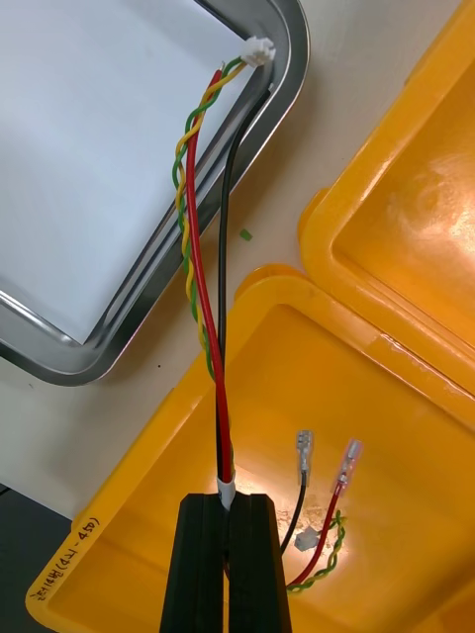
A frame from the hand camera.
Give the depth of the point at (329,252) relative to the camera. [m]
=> I'd estimate 0.183 meters.
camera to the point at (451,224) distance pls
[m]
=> Roughly 0.240 meters from the viewpoint.
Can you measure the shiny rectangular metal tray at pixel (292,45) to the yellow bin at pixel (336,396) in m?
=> About 0.216 meters, straight-line.
